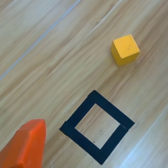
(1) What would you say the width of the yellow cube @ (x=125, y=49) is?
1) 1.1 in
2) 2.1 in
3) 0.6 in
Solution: 2
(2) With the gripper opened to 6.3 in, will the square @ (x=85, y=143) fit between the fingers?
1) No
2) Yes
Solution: 2
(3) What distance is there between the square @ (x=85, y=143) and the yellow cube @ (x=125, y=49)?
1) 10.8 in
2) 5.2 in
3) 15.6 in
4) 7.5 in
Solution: 4
